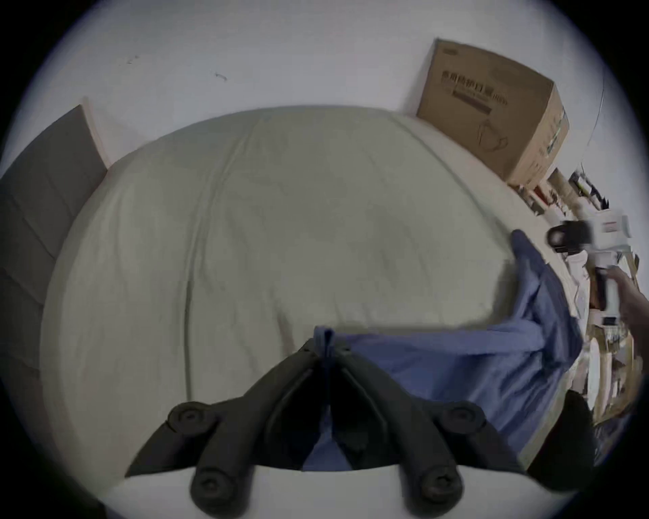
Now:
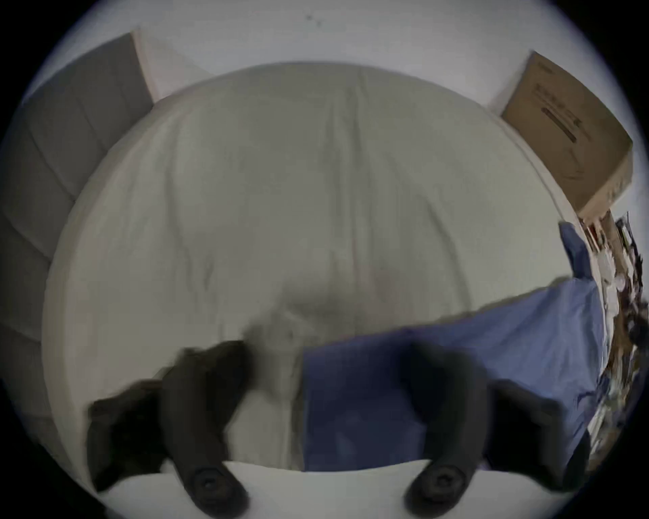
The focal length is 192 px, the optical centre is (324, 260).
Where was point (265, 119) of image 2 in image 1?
[166, 196]
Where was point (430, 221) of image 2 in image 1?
[230, 246]
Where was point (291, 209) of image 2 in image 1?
[164, 256]
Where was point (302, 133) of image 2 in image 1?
[180, 205]
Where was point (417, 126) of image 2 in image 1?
[262, 172]
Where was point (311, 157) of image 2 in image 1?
[179, 222]
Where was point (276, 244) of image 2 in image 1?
[156, 274]
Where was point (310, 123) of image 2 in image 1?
[187, 195]
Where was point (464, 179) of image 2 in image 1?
[280, 205]
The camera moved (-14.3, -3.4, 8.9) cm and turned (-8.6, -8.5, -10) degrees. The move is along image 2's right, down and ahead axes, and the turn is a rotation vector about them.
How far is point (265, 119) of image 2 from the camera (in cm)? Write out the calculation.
Match in image 1: (166, 196)
Lens distortion: too large to triangulate
Depth by eye ≈ 17.0 cm
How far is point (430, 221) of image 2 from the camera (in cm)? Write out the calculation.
Match in image 1: (230, 246)
Lens distortion: too large to triangulate
Depth by eye ≈ 12.0 cm
